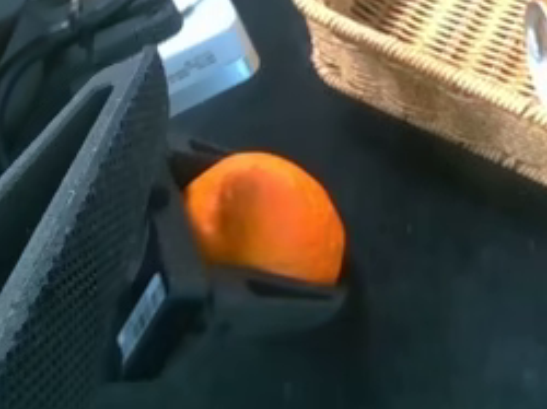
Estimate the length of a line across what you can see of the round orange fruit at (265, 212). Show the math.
Physical span ≈ 4.7 cm
Edge pixels: (255, 267), (277, 157)
Span in the image = √((277 − 255)² + (267 − 157)²) = 112 px
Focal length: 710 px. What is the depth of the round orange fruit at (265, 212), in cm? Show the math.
Depth = focal length × physical span / span in the image = 710 × 4.7 / 112 = 29.8 cm
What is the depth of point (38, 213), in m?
0.095
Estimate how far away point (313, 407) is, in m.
0.316
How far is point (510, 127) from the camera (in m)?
0.328
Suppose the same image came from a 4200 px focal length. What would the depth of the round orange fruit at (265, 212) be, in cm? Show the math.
Depth = focal length × physical span / span in the image = 4200 × 4.7 / 112 = 176.2 cm
